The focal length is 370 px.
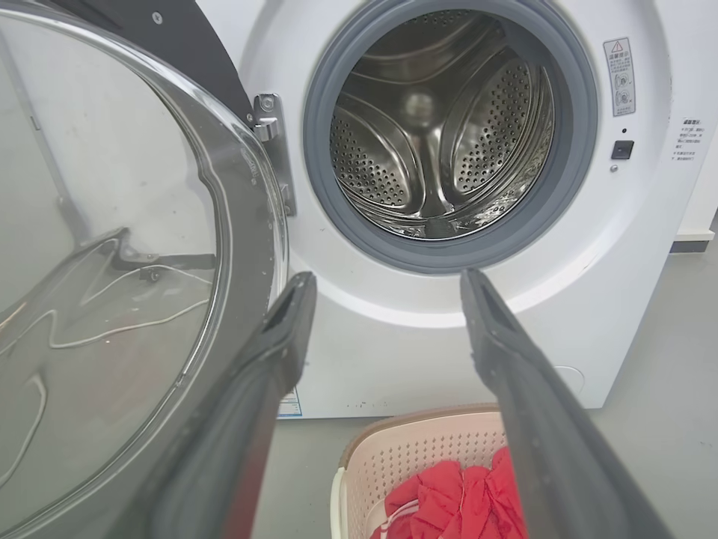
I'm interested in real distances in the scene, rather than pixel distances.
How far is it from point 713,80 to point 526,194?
23.0 cm

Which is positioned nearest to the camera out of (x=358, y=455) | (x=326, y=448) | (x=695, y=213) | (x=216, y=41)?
(x=216, y=41)

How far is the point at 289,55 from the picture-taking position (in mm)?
386

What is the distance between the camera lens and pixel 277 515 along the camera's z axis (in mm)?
560

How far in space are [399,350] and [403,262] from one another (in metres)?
0.146

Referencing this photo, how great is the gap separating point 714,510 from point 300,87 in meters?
0.825

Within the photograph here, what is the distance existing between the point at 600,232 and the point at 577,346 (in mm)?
192

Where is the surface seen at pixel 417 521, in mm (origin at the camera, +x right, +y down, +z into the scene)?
(77, 332, 478)

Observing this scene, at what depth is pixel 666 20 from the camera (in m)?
0.315

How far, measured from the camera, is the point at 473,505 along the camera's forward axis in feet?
1.539

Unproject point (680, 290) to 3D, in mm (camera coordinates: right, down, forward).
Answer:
(891, 61, 916)

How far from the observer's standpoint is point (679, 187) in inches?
15.67

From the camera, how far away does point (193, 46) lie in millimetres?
290

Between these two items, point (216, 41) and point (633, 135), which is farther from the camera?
point (633, 135)

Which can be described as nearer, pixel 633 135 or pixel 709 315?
pixel 633 135

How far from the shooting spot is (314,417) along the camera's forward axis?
65.7cm

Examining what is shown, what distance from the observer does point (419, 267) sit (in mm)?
505
